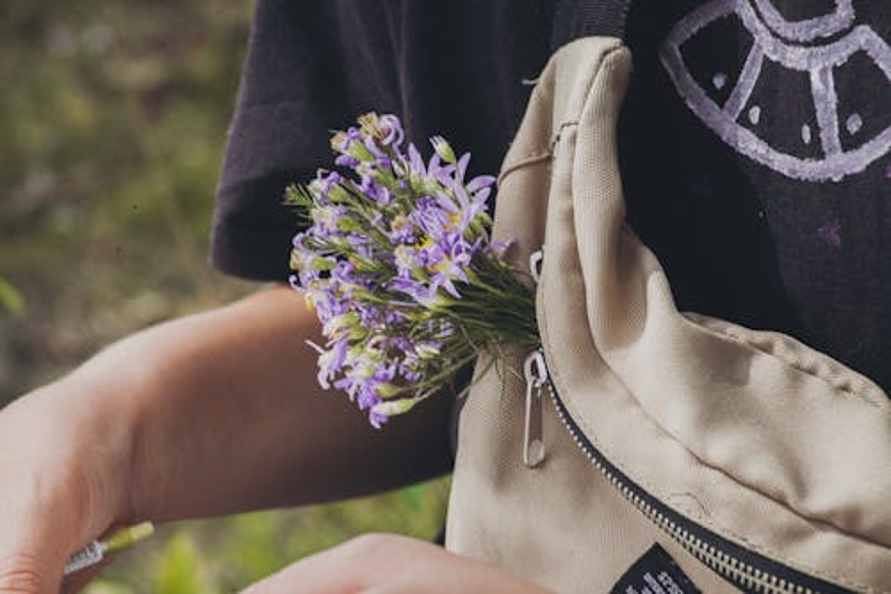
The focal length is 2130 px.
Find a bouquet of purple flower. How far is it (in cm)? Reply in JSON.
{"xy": [405, 268], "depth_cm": 68.8}
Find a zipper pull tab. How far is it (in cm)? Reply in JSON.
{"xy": [533, 409], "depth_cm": 71.7}
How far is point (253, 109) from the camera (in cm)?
86.9
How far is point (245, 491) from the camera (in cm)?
86.6
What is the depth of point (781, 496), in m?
0.63
